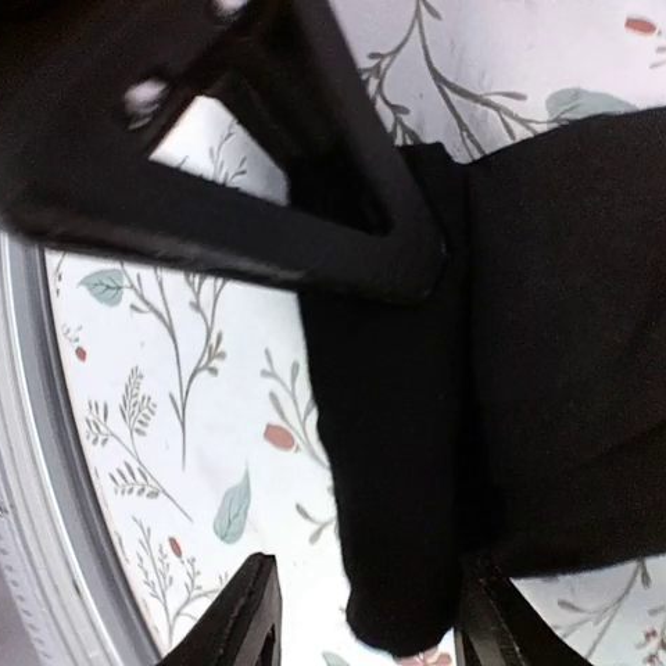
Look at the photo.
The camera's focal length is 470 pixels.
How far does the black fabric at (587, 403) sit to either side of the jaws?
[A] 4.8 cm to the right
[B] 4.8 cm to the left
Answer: [A] 4.8 cm to the right
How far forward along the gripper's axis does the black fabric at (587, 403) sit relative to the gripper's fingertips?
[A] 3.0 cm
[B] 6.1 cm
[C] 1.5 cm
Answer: [C] 1.5 cm
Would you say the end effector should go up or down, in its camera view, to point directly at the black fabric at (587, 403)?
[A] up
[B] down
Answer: [A] up
